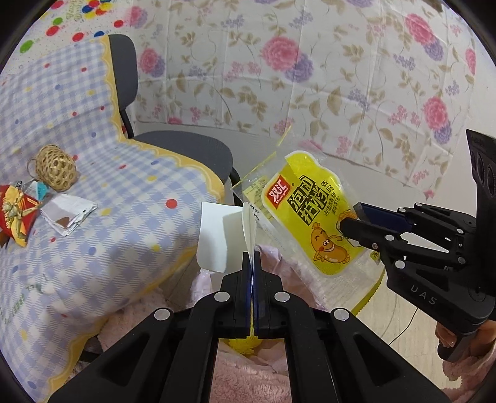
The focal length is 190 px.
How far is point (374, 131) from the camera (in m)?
0.432
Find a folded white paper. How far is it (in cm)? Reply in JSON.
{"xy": [217, 236], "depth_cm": 13.2}
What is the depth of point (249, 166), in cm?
66.1
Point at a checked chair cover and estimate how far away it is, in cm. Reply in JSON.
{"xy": [124, 201], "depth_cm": 22.3}
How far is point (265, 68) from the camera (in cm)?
42.9
